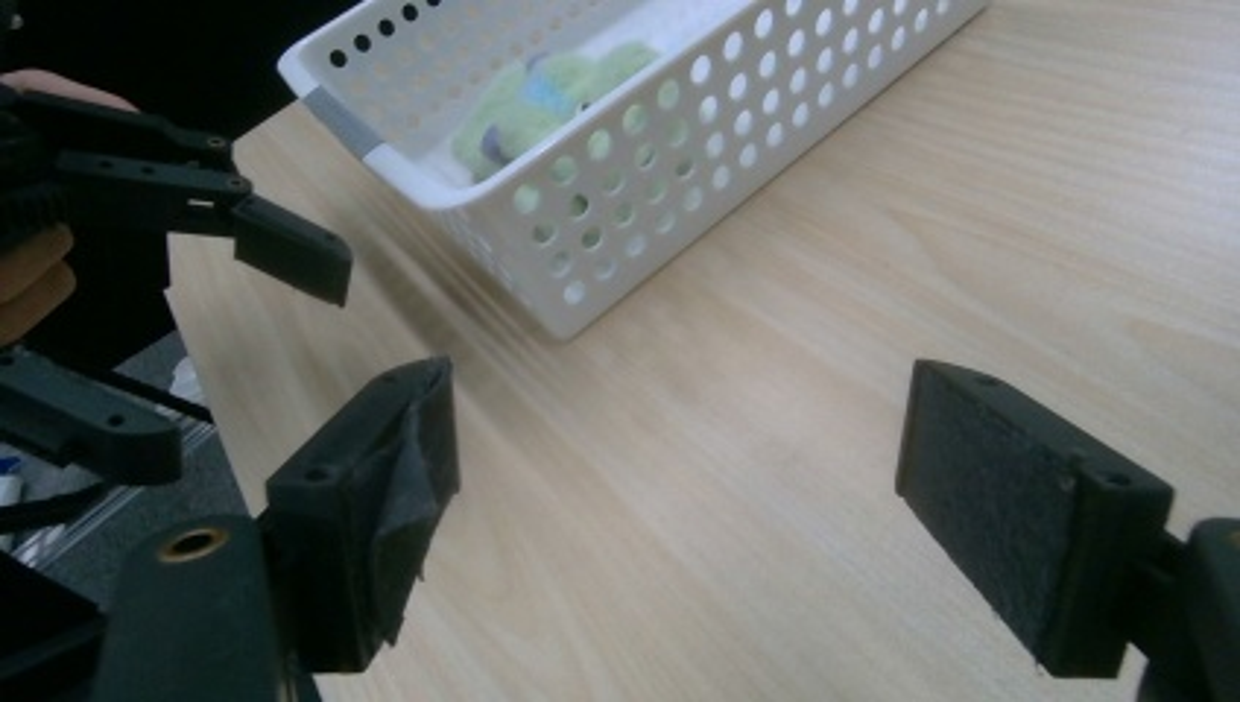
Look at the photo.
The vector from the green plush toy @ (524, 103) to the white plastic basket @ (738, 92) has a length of nine centimetres.
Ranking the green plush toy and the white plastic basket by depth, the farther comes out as the green plush toy.
